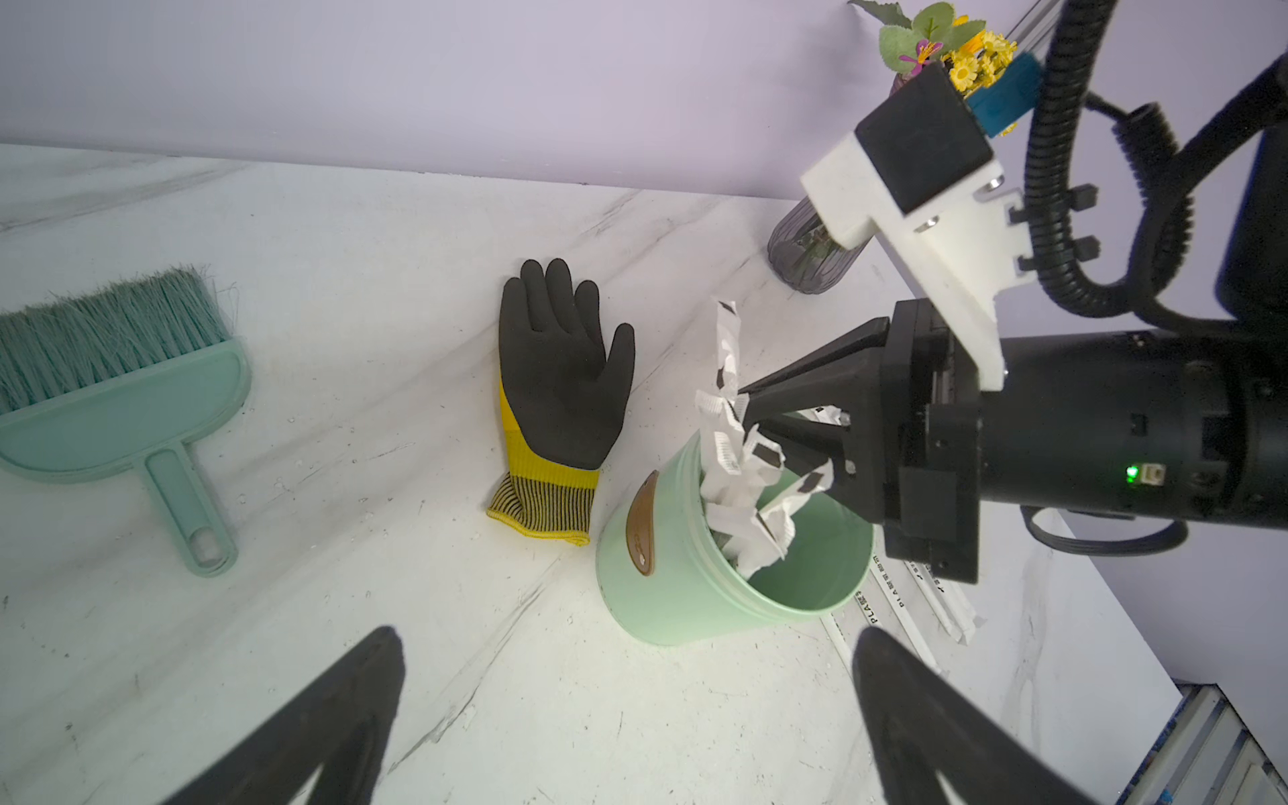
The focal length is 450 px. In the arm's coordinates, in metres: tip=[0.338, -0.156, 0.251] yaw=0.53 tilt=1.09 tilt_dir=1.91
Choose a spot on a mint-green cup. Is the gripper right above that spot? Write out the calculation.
Mint-green cup: at (677, 596)
Where the gripper would land: (501, 695)
Offset right in the picture: about 0.075 m
Offset up in the picture: about 0.042 m
Picture right, in the arm's axes = (cos(yaw), sin(yaw)) = (cos(0.53), sin(0.53)) = (0.863, 0.506)
Picture up, in the arm's axes = (-sin(yaw), cos(yaw)) = (-0.506, 0.863)
Move = offset right * picture right + offset up * picture up = 0.075 * (0.863, 0.506) + 0.042 * (-0.506, 0.863) = (0.043, 0.074) m
Goal = tip + move = (0.338, -0.156) + (0.043, 0.074) = (0.381, -0.082) m
Length of the move = sqrt(0.043^2 + 0.074^2) = 0.086 m
Lined up (within 0.02 m)? 0.086 >= 0.02, so no
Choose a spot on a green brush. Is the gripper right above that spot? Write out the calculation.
Green brush: at (123, 367)
Where the gripper would land: (501, 695)
Offset right in the picture: about -0.253 m
Offset up in the picture: about 0.156 m
Picture right, in the arm's axes = (cos(yaw), sin(yaw)) = (cos(0.53), sin(0.53)) = (0.863, 0.506)
Picture up, in the arm's axes = (-sin(yaw), cos(yaw)) = (-0.506, 0.863)
Move = offset right * picture right + offset up * picture up = -0.253 * (0.863, 0.506) + 0.156 * (-0.506, 0.863) = (-0.297, 0.007) m
Goal = tip + move = (0.338, -0.156) + (-0.297, 0.007) = (0.041, -0.149) m
Length of the move = sqrt((-0.297)^2 + 0.007^2) = 0.297 m
Lined up (within 0.02 m)? 0.297 >= 0.02, so no
